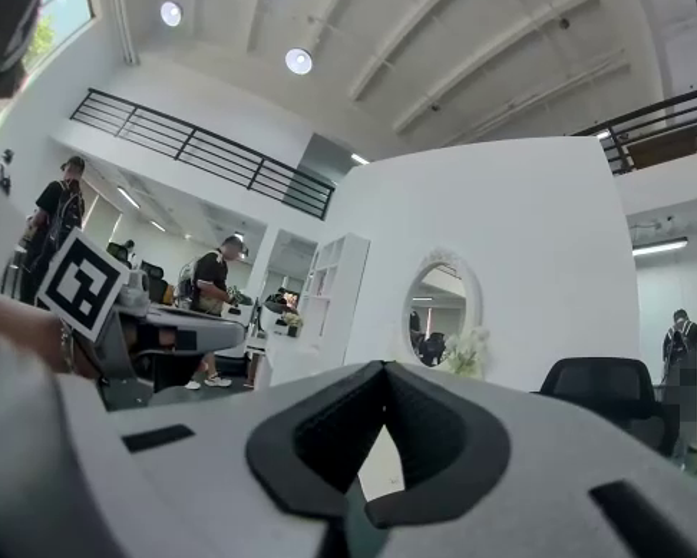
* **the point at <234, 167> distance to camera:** 3.7 m
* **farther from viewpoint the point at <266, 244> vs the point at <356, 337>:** The point at <266, 244>
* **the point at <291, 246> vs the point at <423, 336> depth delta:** 3.7 m
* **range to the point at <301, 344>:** 2.2 m
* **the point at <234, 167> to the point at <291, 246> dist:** 2.1 m
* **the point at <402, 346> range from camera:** 1.2 m
